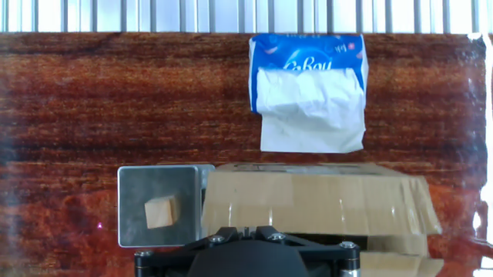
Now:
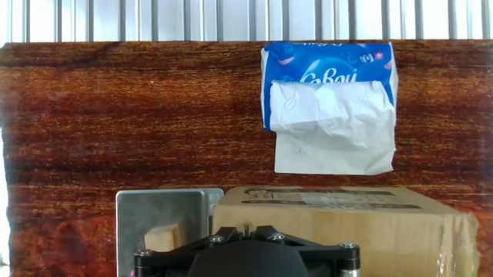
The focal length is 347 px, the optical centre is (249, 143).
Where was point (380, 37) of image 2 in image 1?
[354, 30]
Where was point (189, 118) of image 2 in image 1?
[184, 102]
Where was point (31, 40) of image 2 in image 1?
[39, 29]
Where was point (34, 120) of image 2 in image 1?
[42, 103]
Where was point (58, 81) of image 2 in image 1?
[65, 68]
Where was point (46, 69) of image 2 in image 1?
[53, 56]
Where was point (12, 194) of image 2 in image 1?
[21, 170]
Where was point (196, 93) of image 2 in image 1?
[191, 79]
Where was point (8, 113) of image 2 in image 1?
[17, 96]
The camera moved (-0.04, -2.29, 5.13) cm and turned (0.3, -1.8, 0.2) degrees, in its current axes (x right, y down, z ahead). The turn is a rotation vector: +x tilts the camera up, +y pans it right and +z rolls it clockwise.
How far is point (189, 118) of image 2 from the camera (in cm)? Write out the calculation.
Match in image 1: (184, 102)
Lens distortion: small
With the camera's turn undone = (184, 102) rotated by (-0.3, 1.8, -0.2) degrees = (195, 104)
Disparity in y = 104 − 118 = -14 px
Pixels from centre = 104 − 143 = -39 px
Depth = (focal length × move down − pixels from centre × move ahead) ÷ disparity = (347 × (-2.29) − (-39) × 5.13) ÷ (-14) = (-794.63 − (-200.07)) ÷ (-14) = -594.56 ÷ (-14) = 42.5 cm
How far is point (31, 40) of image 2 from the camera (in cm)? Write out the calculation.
Match in image 1: (39, 29)
Lens distortion: small
With the camera's turn undone = (39, 29) rotated by (-0.3, 1.8, -0.2) degrees = (54, 34)
Disparity in x = 54 − 31 = 23 px
Pixels from centre = 54 − 249 = -195 px
Depth = (focal length × move right − pixels from centre × move ahead) ÷ disparity = (347 × (-0.04) − (-195) × 5.13) ÷ 23 = (-13.88 − (-1000.35)) ÷ 23 = 986.47 ÷ 23 = 42.9 cm
